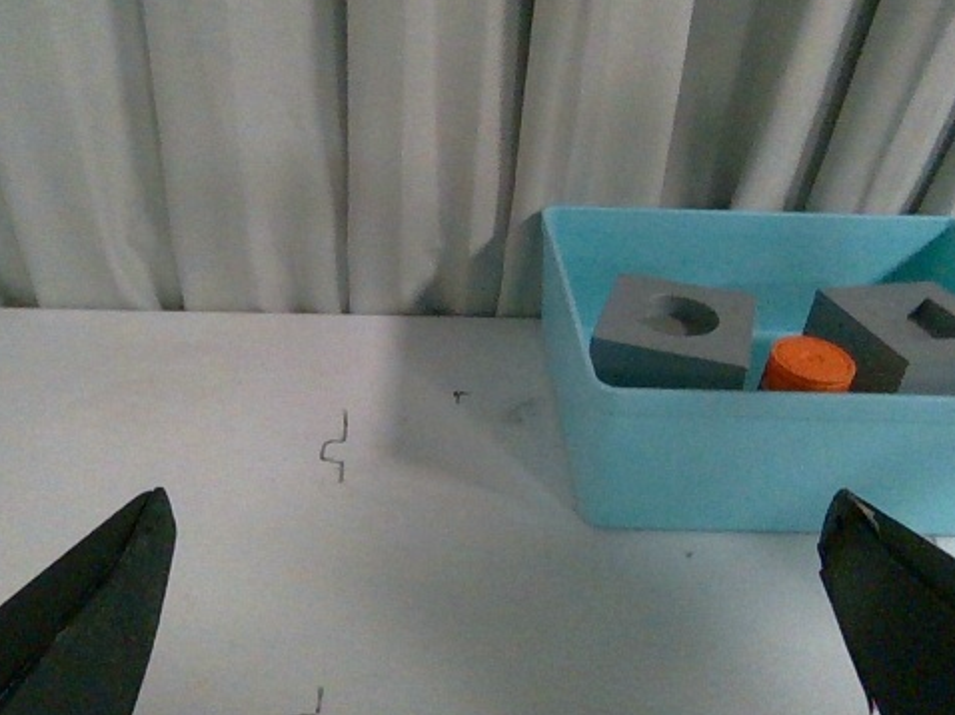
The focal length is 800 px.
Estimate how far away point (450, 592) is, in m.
0.42
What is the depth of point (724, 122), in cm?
57.8
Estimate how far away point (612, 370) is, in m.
0.47
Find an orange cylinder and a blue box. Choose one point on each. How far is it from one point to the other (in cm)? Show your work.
Orange cylinder: pixel (806, 364), depth ≈ 46.9 cm
Blue box: pixel (660, 458), depth ≈ 42.2 cm
Offset across the image ≈ 11.2 cm
Depth offset = 46.9 - 42.2 = 4.7 cm
Straight-line distance = √(offset across the image² + depth offset²) = √(11.2² + 4.7²) = 12.1 cm
